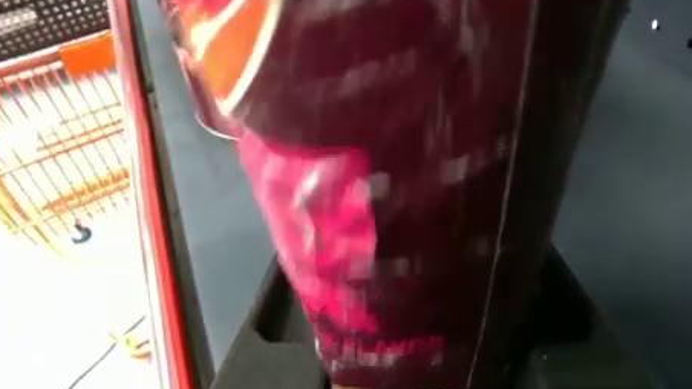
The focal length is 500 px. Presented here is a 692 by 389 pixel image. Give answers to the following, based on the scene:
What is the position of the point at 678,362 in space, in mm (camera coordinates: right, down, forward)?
(127, 64, 180)

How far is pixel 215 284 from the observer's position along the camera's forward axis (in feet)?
0.728

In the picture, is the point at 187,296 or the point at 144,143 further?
the point at 144,143

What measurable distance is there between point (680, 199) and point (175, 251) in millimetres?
245

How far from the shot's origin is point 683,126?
0.878ft

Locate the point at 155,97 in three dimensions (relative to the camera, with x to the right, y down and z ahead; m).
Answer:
(-0.124, -0.063, 0.333)

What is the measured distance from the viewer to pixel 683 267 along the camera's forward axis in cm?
20.8

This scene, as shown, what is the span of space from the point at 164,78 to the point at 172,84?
10 mm

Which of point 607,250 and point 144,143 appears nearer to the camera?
point 607,250

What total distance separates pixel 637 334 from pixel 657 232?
58mm

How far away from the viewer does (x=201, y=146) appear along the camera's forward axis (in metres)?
0.294

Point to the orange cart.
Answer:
(23, 100)

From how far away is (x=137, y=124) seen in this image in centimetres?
30.6

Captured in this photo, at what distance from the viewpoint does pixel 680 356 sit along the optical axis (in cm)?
18.2

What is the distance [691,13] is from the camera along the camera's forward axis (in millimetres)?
273

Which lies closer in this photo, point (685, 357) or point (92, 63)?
point (685, 357)

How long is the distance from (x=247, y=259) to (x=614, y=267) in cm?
16.5

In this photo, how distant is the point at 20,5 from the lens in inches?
23.78
